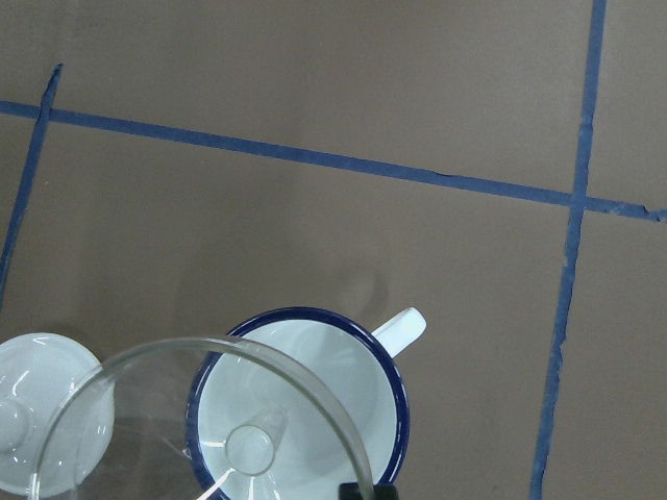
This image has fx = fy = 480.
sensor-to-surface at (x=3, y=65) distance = 36.9 cm
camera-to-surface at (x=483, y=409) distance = 33.4 cm
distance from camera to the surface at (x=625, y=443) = 32.9 cm
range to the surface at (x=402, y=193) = 35.0 cm
